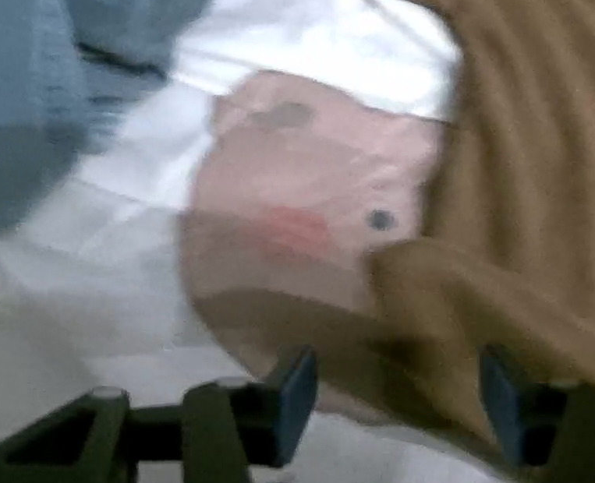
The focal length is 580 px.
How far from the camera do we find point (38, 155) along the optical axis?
0.653 feet

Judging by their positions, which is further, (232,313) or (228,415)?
(232,313)

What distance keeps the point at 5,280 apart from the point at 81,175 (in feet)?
0.202

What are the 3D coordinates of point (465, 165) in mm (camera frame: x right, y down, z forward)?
(88, -40, 291)

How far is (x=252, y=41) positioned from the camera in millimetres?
308

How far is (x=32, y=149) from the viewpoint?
0.645ft

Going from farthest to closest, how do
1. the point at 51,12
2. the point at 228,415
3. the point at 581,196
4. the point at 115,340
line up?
the point at 581,196 → the point at 115,340 → the point at 51,12 → the point at 228,415

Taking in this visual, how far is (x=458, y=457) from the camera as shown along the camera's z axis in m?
0.229

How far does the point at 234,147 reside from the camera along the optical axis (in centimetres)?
27.8

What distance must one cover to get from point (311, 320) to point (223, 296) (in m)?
0.039

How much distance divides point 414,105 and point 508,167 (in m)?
0.063

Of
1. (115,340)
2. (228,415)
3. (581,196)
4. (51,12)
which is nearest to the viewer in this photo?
(228,415)

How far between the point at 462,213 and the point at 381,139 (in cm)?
5.8

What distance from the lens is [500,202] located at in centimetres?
28.5

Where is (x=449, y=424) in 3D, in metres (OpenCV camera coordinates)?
(0.064, 0.080, 0.234)

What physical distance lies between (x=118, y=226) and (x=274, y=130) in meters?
0.092

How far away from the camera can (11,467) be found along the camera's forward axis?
0.073 metres

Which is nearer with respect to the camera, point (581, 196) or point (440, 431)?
point (440, 431)

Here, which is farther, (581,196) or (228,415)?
(581,196)

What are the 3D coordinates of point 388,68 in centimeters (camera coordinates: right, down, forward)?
(5.1, -10.0, 31.9)

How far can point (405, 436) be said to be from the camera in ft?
0.756

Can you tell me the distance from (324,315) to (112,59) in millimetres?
149

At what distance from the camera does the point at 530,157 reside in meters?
0.303
